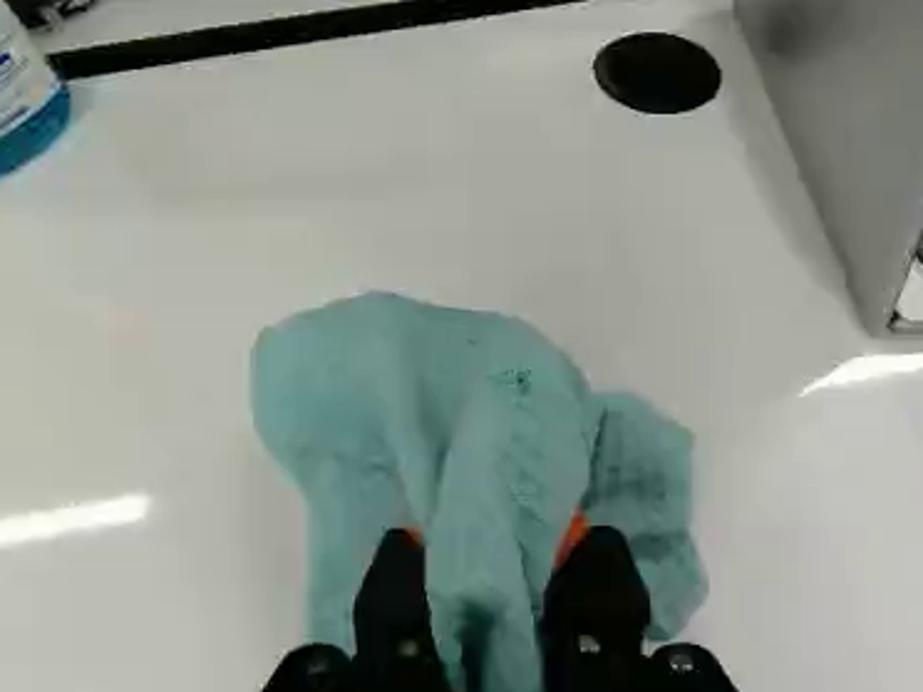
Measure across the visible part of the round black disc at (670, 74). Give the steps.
Actual size ≈ 8.9 cm
Opposite edges: (594, 74), (720, 74)
Apparent size = 720 - 594 = 126 px
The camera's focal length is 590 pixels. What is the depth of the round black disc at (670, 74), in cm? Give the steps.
Depth = focal length * actual size / apparent size = 590 * 8.9 / 126 = 41.7 cm
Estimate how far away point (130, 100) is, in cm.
41.0
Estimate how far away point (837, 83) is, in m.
0.28
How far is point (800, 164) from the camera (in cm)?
36.7
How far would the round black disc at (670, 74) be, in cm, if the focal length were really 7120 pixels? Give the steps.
Depth = focal length * actual size / apparent size = 7120 * 8.9 / 126 = 502.9 cm
